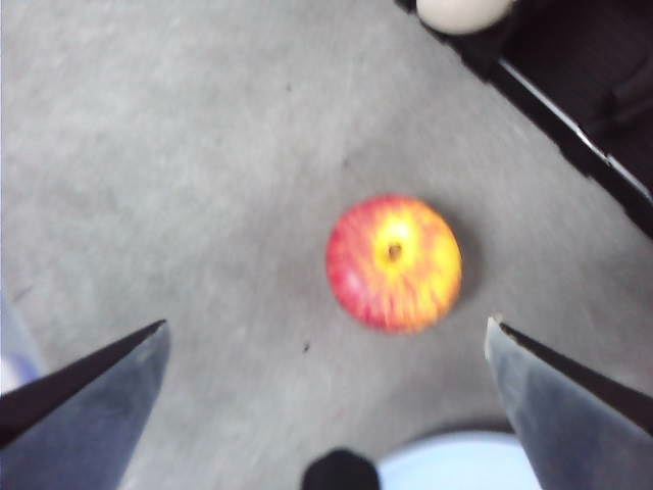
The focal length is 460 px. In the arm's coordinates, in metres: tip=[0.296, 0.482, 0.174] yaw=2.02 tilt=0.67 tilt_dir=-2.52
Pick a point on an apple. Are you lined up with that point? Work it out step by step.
Apple: pixel (393, 252)
Where the gripper would land if lowered straight down: (366, 356)
Error right in the image ≈ 0.018 m
Error up in the image ≈ 0.047 m
Image right, in the arm's axes = (cos(yaw), sin(yaw)) = (cos(2.02), sin(2.02)) = (-0.434, 0.901)
Image up, in the arm's axes = (-sin(yaw), cos(yaw)) = (-0.901, -0.434)
Move = error right * image right + error up * image up = 0.018 * (-0.434, 0.901) + 0.047 * (-0.901, -0.434) = (-0.050, -0.004) m
New position = tip + move = (0.296, 0.482) + (-0.050, -0.004) = (0.246, 0.478) m
Distance to move = sqrt((-0.050)^2 + (-0.004)^2) = 0.050 m
Lined up (within 0.02 m)? 0.050 >= 0.02, so no
